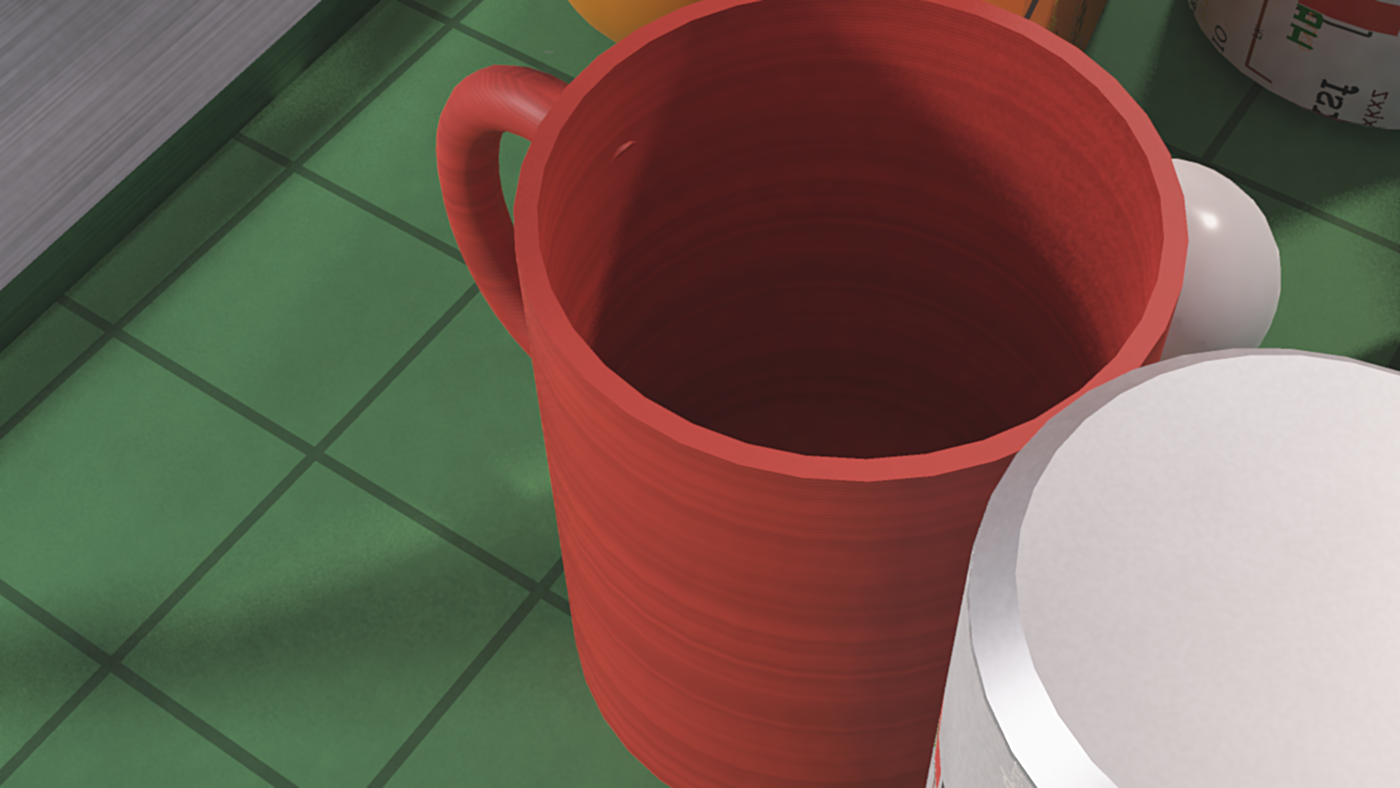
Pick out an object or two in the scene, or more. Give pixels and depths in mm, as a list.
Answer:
- mug [805,317]: 310 mm

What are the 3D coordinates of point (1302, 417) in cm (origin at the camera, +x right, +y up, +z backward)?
(6.1, -0.2, -18.2)

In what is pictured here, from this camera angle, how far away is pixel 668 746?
27.8cm

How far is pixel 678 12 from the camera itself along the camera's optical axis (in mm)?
250

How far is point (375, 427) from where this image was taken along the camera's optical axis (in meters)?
0.333

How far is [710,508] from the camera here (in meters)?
0.215

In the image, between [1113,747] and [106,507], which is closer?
[1113,747]

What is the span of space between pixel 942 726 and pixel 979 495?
2.8 cm

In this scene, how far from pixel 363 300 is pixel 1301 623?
0.733 feet

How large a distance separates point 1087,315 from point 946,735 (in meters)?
0.092

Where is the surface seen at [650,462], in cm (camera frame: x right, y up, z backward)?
(-0.6, -0.8, -21.5)

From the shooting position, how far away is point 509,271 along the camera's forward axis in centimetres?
30.3

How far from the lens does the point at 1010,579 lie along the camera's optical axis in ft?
0.563

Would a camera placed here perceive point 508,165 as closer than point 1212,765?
No

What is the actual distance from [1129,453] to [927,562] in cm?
4.5

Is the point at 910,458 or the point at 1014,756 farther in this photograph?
the point at 910,458

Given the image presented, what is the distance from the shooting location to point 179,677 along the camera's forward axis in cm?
30.3

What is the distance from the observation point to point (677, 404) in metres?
0.316
